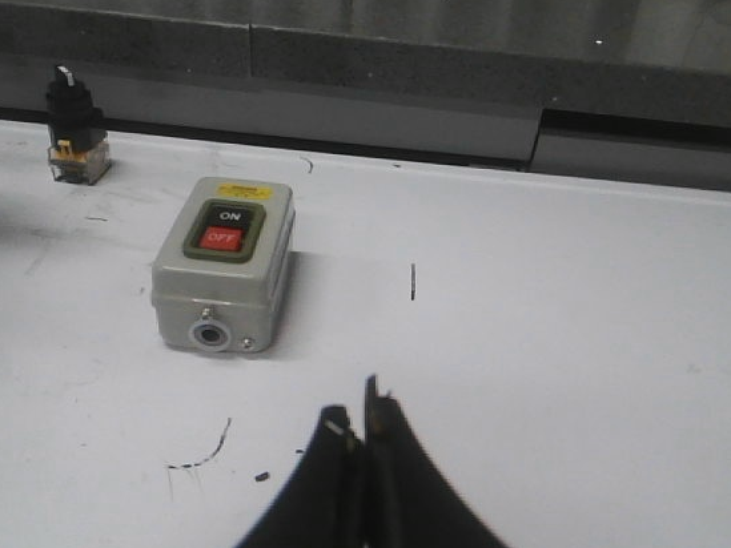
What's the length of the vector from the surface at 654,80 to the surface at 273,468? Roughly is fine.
0.38 m
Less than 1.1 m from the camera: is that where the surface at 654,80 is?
yes
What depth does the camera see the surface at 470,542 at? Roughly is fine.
0.07 m
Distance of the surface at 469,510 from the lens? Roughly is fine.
0.08 m
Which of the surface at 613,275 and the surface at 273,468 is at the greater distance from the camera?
the surface at 613,275
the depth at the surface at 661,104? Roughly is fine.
0.48 m
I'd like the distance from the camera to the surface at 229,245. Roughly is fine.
0.32 m
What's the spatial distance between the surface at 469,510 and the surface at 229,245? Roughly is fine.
0.26 m
